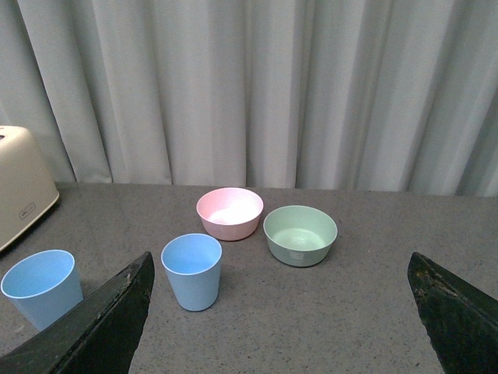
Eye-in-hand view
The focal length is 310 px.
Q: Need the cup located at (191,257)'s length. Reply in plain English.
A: Maybe 0.101 meters.
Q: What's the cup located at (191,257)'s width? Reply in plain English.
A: roughly 0.065 meters
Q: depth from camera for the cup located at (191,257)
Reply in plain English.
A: 0.444 meters or so.
